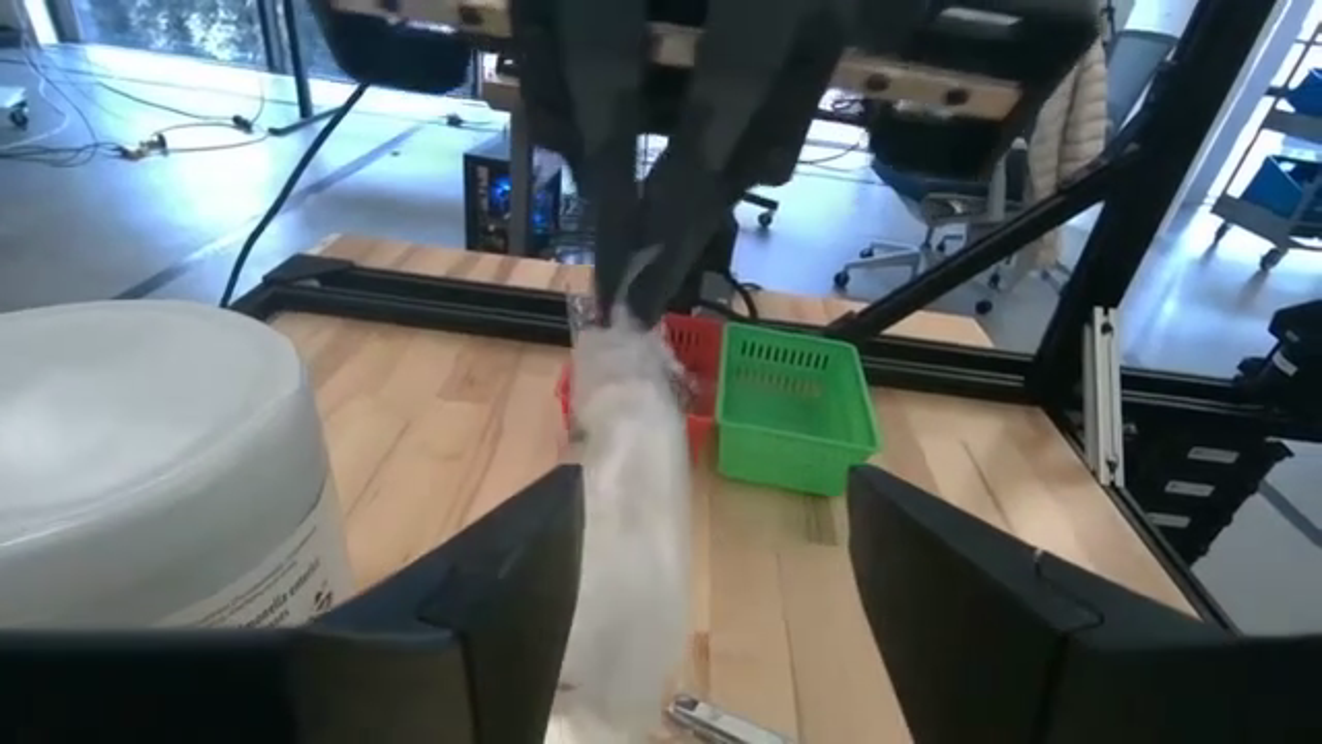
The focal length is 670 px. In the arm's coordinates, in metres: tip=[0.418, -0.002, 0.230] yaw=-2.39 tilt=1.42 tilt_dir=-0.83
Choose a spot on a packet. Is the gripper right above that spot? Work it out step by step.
Packet: pixel (628, 486)
Where the gripper would land: below the picture
Offset right in the picture ≈ -0.016 m
Offset up in the picture ≈ 0.023 m
Picture right, in the arm's axes = (cos(yaw), sin(yaw)) = (cos(-2.39), sin(-2.39)) = (-0.731, -0.683)
Picture up, in the arm's axes = (-sin(yaw), cos(yaw)) = (0.683, -0.731)
Move = offset right × picture right + offset up × picture up = -0.016 × (-0.731, -0.683) + 0.023 × (0.683, -0.731) = (0.027, -0.006) m
Target = tip + move = (0.418, -0.002) + (0.027, -0.006) = (0.445, -0.008) m
Distance to move = √(0.027² + (-0.006)²) = 0.028 m
Lined up (within 0.02 m)? 0.028 ≥ 0.02, so no
